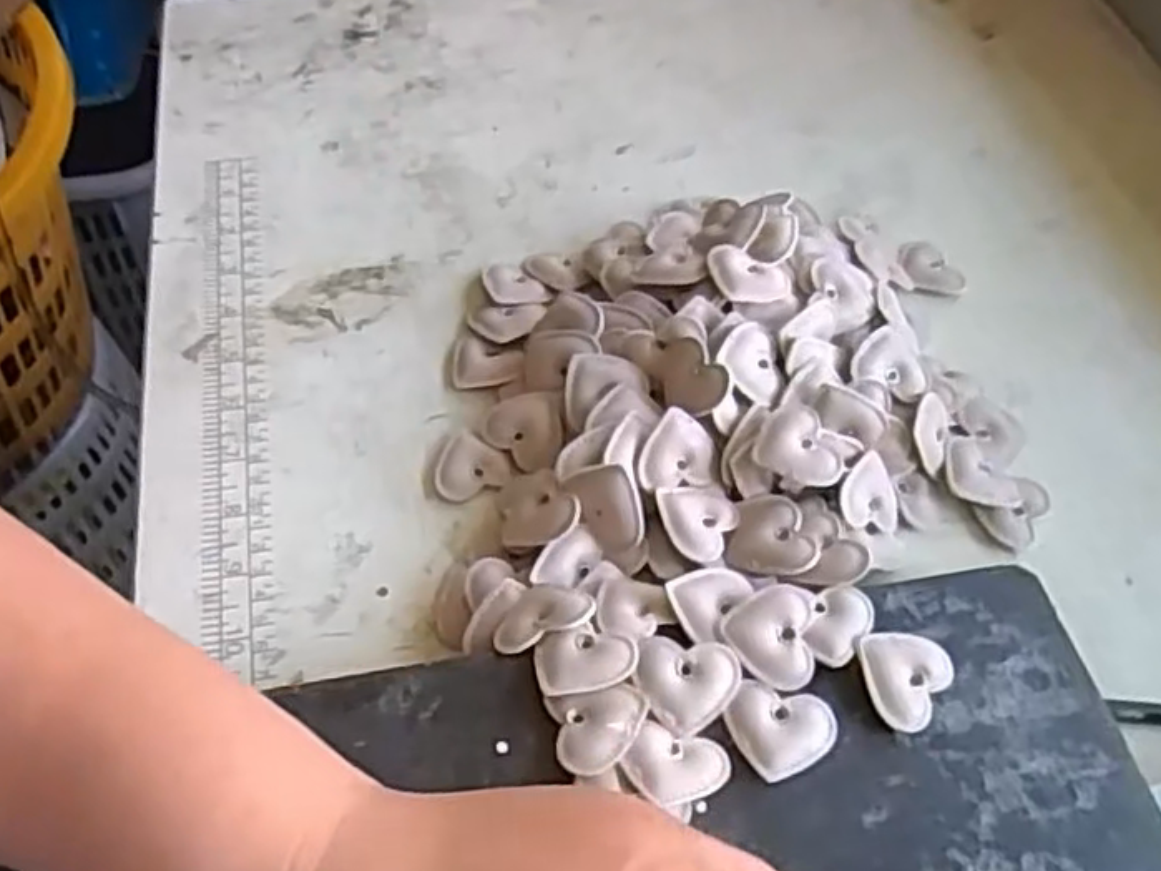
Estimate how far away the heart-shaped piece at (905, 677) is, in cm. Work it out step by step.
Edge pixels: (905, 632), (905, 736)
Real span ≈ 3.3 cm
Apparent span = 736 - 632 = 104 px
Focal length ≈ 1040 px
Depth = focal length × real span / apparent span = 1040 × 3.3 / 104 = 33.0 cm
